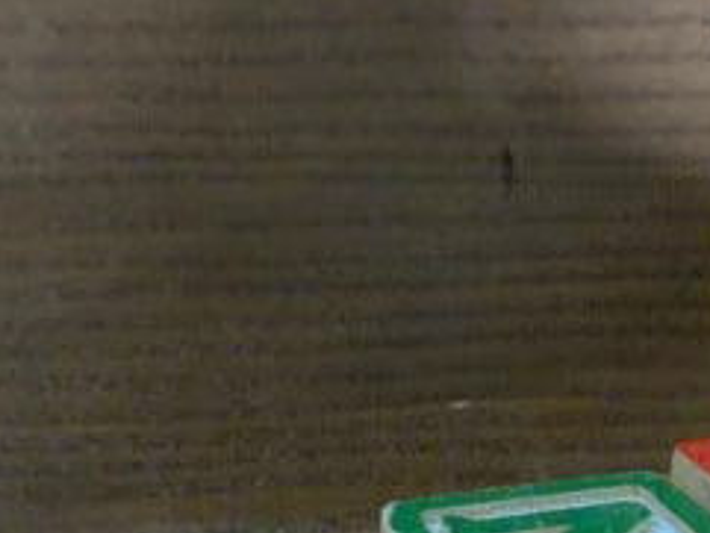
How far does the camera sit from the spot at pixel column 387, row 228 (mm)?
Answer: 124 millimetres from the camera.
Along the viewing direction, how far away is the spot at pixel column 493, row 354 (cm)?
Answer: Roughly 12.6 centimetres.
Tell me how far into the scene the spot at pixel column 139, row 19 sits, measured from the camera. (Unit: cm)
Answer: About 11.9 centimetres from the camera.
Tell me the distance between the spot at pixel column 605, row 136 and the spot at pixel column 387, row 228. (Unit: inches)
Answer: Estimated: 1.3 inches.
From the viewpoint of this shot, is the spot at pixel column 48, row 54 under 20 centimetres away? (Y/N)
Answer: Y
